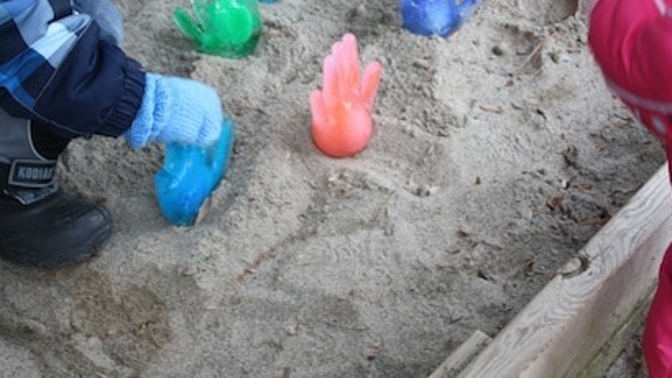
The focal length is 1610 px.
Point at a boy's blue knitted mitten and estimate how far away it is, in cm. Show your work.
Pixel: (176, 114)
Edges: (133, 120), (220, 109)
Span in pixels = sqrt((220 - 133)**2 + (120 - 109)**2) = 88 px
True span ~ 10.2 cm
Distance = focal length * true span / span in pixels = 1610 * 10.2 / 88 = 186.6 cm
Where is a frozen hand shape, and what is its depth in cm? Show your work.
Pixel: (344, 101)
Edges: (337, 155), (352, 35)
Span in pixels = sqrt((352 - 337)**2 + (155 - 35)**2) = 121 px
True span ~ 15.1 cm
Distance = focal length * true span / span in pixels = 1610 * 15.1 / 121 = 200.9 cm
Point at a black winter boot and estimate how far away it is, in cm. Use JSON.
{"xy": [17, 196], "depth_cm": 196.1}
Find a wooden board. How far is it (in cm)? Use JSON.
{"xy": [587, 295], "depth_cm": 176.0}
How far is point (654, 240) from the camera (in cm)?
184.8
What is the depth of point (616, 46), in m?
1.427
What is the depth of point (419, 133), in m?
2.061
